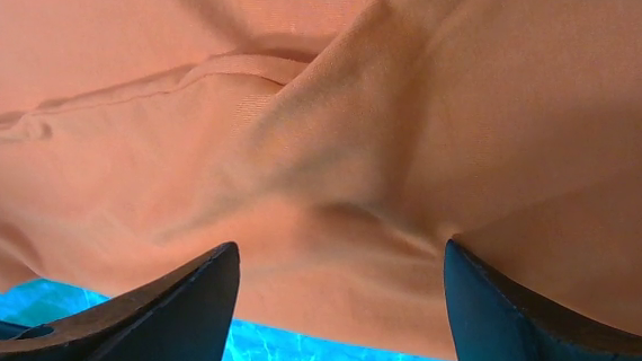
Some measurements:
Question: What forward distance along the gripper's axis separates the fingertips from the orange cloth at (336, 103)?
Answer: about 25 mm

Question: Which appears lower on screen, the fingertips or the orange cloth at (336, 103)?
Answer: the fingertips

